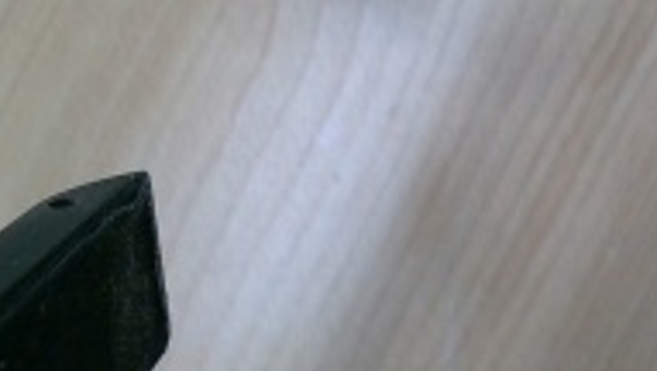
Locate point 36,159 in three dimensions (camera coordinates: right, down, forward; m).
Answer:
(-0.069, -0.006, 0.191)

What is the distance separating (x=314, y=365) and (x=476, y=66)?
3.08 inches

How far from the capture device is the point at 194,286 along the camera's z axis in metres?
0.183

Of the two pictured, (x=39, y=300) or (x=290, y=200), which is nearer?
(x=39, y=300)

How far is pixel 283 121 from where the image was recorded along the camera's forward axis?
17.2 centimetres

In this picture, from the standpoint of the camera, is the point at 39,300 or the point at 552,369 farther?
the point at 552,369

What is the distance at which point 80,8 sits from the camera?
0.599ft

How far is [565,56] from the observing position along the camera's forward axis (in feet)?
0.499

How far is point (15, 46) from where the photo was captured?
0.618 feet

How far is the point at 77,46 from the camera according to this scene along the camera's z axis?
18.4cm

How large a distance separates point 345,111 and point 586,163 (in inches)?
2.12

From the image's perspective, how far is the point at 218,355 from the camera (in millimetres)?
183

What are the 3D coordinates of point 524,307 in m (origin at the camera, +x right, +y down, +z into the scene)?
(0.044, 0.027, 0.161)

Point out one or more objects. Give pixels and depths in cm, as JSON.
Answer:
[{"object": "wooden counter", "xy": [576, 204], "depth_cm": 15.5}]

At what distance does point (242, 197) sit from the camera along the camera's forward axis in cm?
17.7

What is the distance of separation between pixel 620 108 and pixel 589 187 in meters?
0.018
